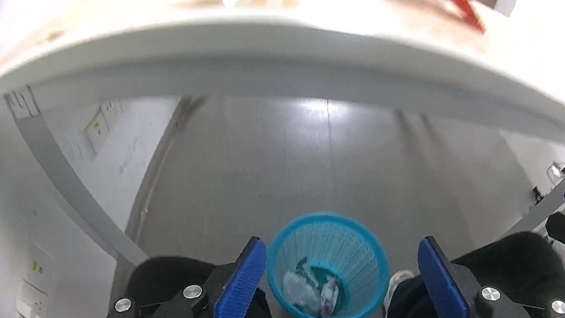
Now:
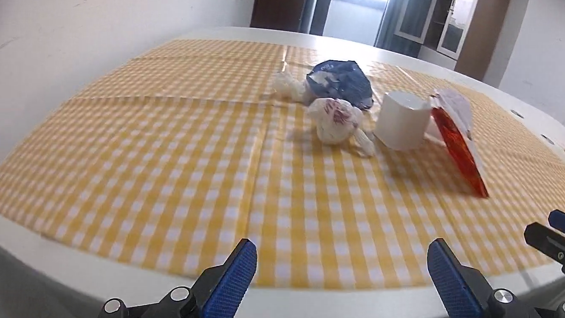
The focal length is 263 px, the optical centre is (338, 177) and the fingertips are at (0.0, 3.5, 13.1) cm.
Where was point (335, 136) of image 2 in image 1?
out of view
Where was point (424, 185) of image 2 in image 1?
[419, 8]
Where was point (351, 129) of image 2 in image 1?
out of view
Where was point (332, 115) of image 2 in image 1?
out of view
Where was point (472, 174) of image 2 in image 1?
[466, 5]
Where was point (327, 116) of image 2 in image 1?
out of view
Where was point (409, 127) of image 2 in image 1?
out of view
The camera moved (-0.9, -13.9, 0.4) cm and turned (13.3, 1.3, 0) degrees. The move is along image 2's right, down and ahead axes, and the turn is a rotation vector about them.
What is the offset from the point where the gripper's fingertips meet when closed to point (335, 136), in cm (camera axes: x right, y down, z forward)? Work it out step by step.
Match in image 1: out of view, so can't triangulate
Depth by eye: about 28.2 cm
Right of the camera = (x - centre x) * depth / focal length = (335 - 338) * 28.2 / 263 = -0.3 cm
Down from the camera = (y - centre y) * depth / focal length = (136 - 177) * 28.2 / 263 = -4.4 cm
From the fingertips = (right, down, depth) - fingertips = (-0.3, -4.4, 28.2) - (0.0, 3.5, 13.1) = (-0.3, -7.9, 15.1) cm
Would closing now pinch that exact spot? no
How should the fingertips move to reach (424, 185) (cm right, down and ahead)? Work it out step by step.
Match in image 1: (419, 8)
Lens distortion: too large to triangulate
Depth by eye: about 27.3 cm
Right of the camera: about 9.2 cm
Down from the camera: about 0.8 cm
From the fingertips = (right, down, depth) - fingertips = (9.2, 0.8, 27.3) - (0.0, 3.5, 13.1) = (9.2, -2.7, 14.2) cm
Would closing now pinch that exact spot? no
